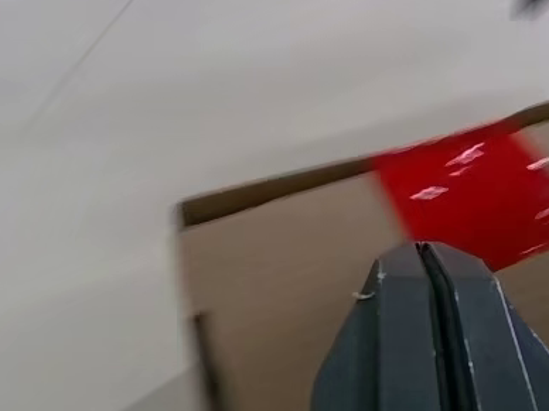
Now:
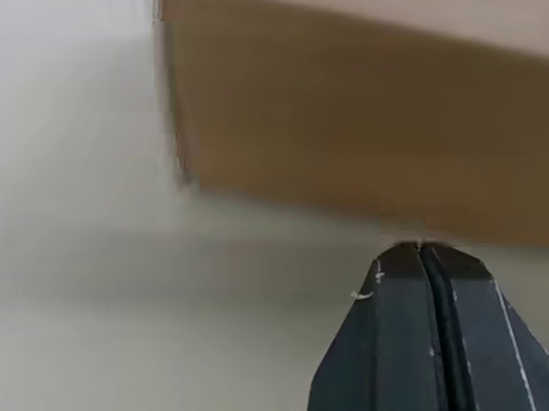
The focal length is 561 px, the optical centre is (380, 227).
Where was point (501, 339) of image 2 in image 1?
on the gripper
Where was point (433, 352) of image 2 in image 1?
on the gripper
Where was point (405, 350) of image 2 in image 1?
on the gripper
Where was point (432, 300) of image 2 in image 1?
on the gripper
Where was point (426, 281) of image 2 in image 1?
on the gripper
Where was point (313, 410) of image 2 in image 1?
on the gripper
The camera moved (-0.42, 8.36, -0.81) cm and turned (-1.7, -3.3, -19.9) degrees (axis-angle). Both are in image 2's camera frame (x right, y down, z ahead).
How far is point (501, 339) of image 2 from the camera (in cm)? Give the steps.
In image 1: it moves with the camera, so can't triangulate
Depth by eye ≈ 6.5 cm
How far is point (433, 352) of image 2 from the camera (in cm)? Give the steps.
In image 1: it moves with the camera, so can't triangulate
Depth by eye ≈ 6.3 cm
